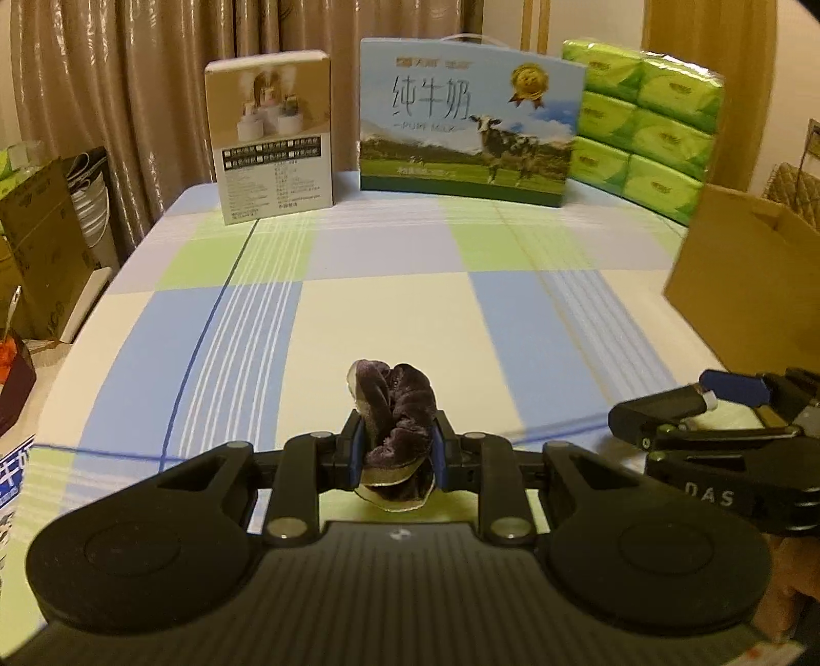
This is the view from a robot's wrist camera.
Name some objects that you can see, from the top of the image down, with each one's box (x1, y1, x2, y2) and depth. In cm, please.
1. blue milk carton box: [359, 38, 586, 206]; 40.4 cm
2. green tissue pack: [562, 40, 642, 102]; 41.1 cm
3. white and brown box: [205, 51, 333, 224]; 33.7 cm
4. green tissue pack: [578, 91, 637, 150]; 46.4 cm
5. green tissue pack: [631, 109, 714, 181]; 40.5 cm
6. green tissue pack: [569, 136, 630, 195]; 51.9 cm
7. green tissue pack: [623, 155, 703, 224]; 47.2 cm
8. white bucket: [72, 174, 120, 274]; 89.0 cm

